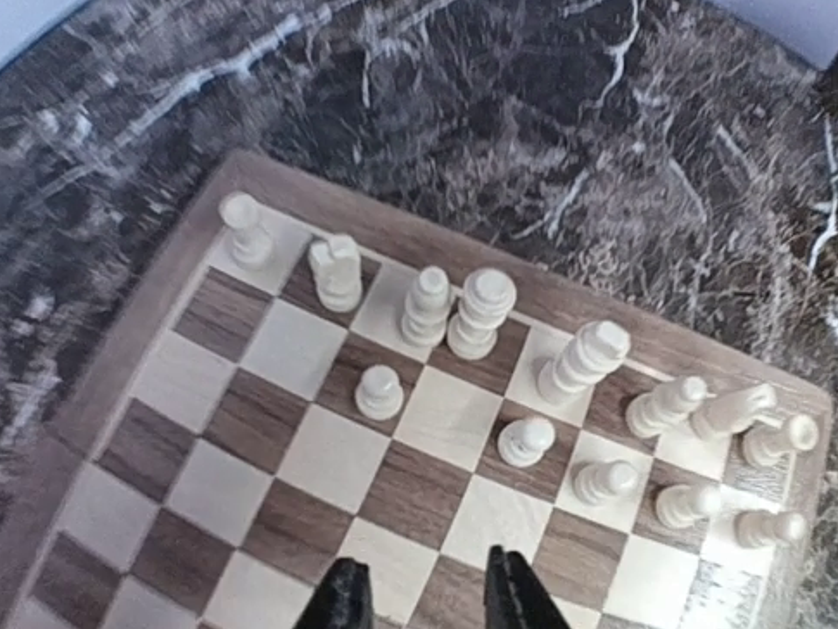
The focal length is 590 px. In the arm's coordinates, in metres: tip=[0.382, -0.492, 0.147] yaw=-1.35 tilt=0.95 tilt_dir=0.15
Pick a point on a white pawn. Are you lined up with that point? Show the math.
White pawn: at (524, 443)
Spot straight below the gripper: (401, 580)
Gap right in the picture ≈ 0.038 m
Gap up in the picture ≈ 0.042 m
Picture right, in the arm's axes = (cos(yaw), sin(yaw)) = (cos(-1.35), sin(-1.35)) = (0.219, -0.976)
Picture up, in the arm's axes = (-sin(yaw), cos(yaw)) = (0.976, 0.219)
Move = gap right × picture right + gap up × picture up = 0.038 × (0.219, -0.976) + 0.042 × (0.976, 0.219) = (0.049, -0.028) m
Goal = tip + move = (0.382, -0.492) + (0.049, -0.028) = (0.431, -0.520) m
Length of the move = √(0.049² + (-0.028)²) = 0.056 m
Lined up (within 0.02 m)? 0.056 ≥ 0.02, so no
